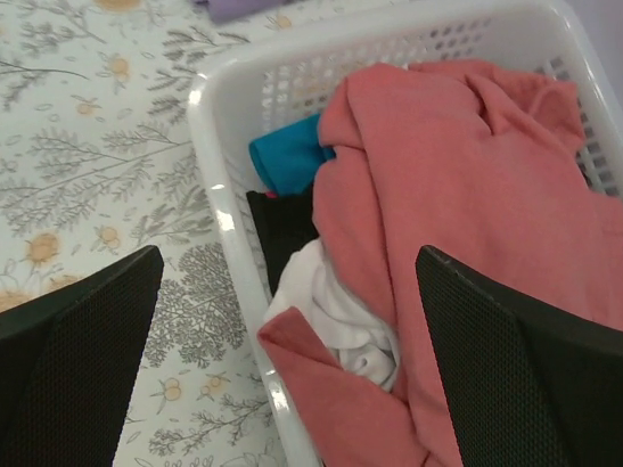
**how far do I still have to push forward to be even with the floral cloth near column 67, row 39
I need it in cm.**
23.1 cm ahead.

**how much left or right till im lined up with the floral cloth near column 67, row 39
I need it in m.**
0.172 m to the left.

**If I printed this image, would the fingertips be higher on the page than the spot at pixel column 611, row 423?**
Yes.

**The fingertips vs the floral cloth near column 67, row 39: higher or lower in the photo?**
The fingertips are lower in the photo.

